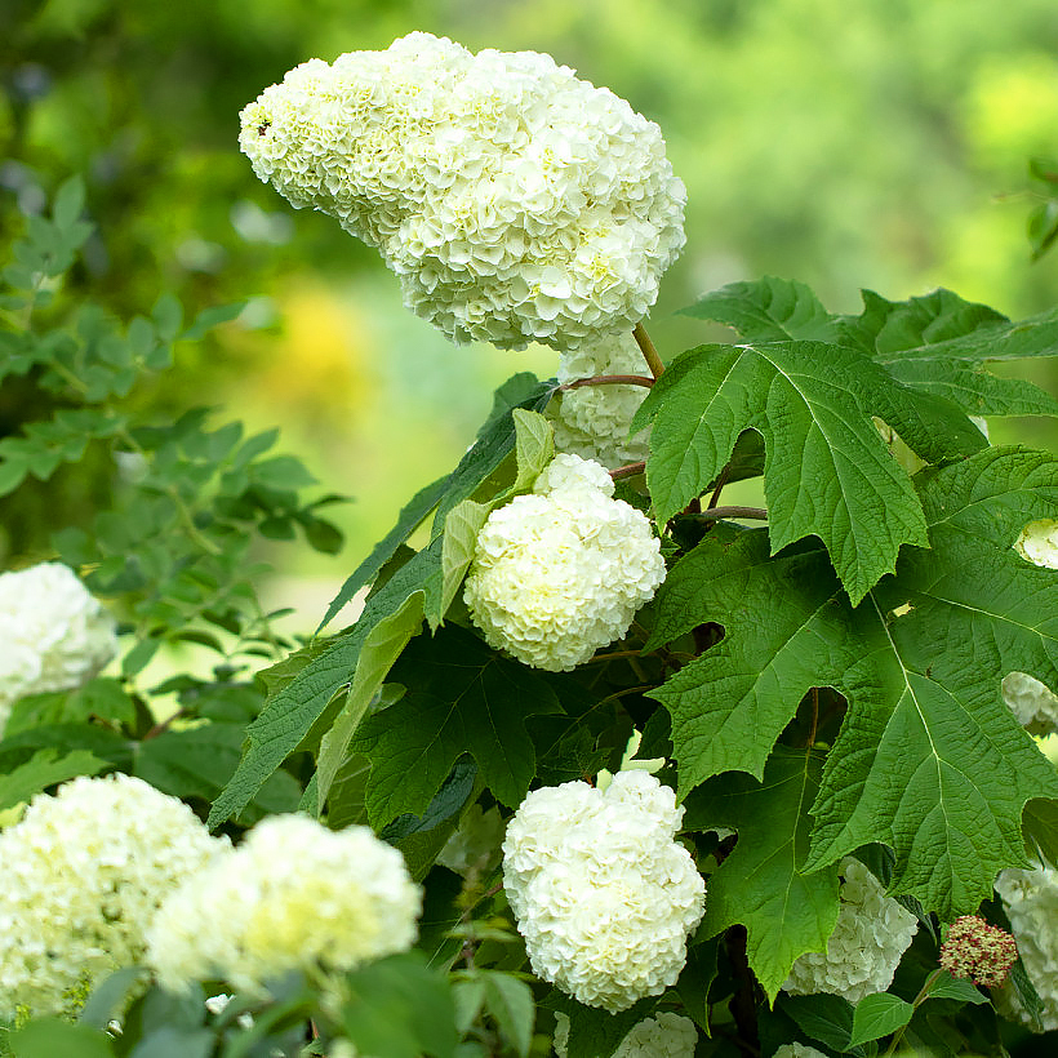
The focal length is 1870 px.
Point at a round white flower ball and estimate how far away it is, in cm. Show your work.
Pixel: (479, 183)
Edges: (262, 94), (668, 265)
Size in pixels = √((668 - 262)² + (265 - 94)²) = 441 px
Physical size ≈ 23.0 cm
Distance from the camera = focal length × physical size / size in pixels = 1870 × 23.0 / 441 = 97.5 cm
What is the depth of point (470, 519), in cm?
93.7
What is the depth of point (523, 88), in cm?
97.7
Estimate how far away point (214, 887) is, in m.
0.714
